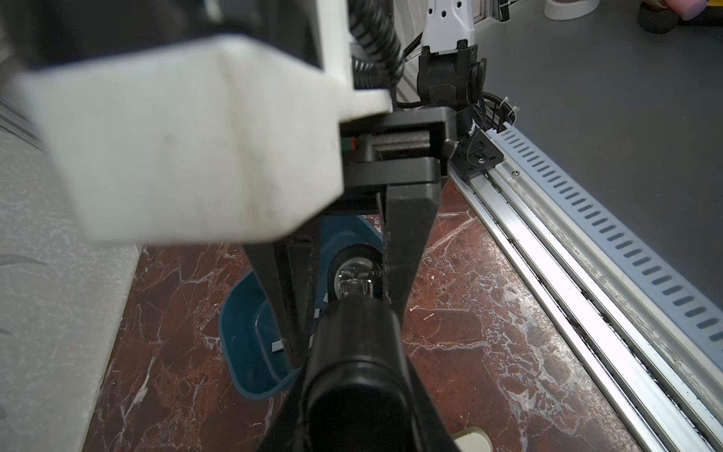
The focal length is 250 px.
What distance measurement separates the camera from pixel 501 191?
389mm

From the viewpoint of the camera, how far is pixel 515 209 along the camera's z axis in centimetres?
36.9

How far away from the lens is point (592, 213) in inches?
12.74

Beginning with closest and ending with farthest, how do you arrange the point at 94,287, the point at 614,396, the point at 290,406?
the point at 290,406 < the point at 614,396 < the point at 94,287

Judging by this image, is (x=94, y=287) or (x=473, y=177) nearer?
(x=473, y=177)

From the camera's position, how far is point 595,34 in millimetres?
476

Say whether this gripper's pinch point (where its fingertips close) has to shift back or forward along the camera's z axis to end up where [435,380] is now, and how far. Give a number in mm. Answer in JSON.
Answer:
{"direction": "forward", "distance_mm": 199}

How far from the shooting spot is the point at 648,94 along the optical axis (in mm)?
379

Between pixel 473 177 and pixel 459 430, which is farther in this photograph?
pixel 473 177

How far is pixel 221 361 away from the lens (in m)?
0.400

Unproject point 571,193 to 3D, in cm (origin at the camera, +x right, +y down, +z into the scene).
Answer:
(28.7, -4.0, 34.5)

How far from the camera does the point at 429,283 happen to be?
351 millimetres

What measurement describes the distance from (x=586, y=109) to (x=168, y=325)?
803mm

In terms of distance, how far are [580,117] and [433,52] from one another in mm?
263

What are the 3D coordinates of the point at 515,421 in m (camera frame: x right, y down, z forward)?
(0.155, 0.185, 0.254)

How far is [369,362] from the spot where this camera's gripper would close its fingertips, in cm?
4.1

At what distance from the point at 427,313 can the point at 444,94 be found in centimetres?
28.4

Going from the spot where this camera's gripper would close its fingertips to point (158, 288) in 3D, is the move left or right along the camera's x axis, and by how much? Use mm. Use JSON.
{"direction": "left", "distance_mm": 428}

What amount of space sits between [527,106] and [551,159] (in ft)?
0.401

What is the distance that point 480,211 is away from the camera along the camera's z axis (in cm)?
37.9

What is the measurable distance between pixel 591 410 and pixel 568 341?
5.8 cm

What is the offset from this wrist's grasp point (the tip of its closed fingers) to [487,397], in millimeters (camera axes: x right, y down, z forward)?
(137, 121, 176)

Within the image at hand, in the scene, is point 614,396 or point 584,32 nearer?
point 614,396

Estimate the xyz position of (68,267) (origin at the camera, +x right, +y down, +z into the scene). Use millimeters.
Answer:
(-601, 83, 521)

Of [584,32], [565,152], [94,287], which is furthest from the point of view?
[94,287]

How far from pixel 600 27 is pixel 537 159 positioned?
33.3cm

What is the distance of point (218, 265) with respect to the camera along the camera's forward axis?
1.678 ft
